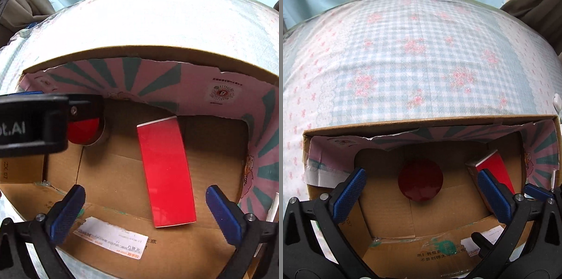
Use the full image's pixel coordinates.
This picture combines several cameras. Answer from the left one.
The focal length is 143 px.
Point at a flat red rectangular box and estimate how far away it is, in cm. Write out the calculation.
Location: (166, 173)
Edges: (145, 176), (188, 168)
Span in pixels = √((188 − 145)² + (176 − 168)²) = 44 px
Actual span ≈ 4.0 cm
Distance = focal length × actual span ÷ span in pixels = 143 × 4.0 ÷ 44 = 13.0 cm
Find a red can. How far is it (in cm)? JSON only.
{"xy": [84, 131], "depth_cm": 14.0}
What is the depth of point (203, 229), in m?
0.14
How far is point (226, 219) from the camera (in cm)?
7.3
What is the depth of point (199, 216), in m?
0.15
